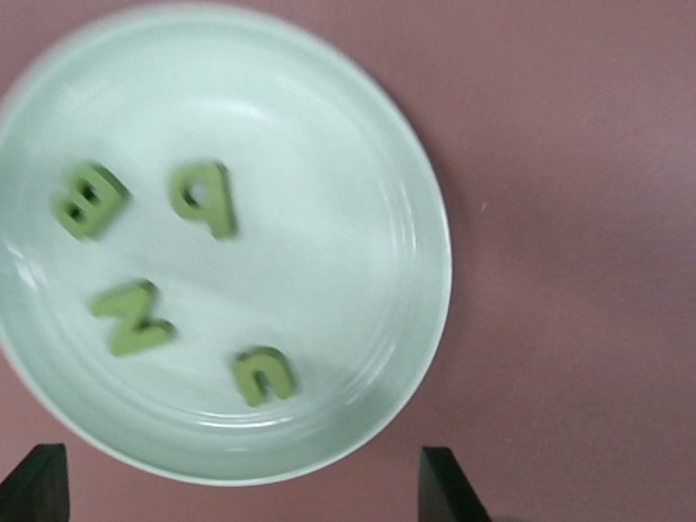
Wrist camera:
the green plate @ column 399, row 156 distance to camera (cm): 22.2
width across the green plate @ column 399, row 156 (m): 0.198
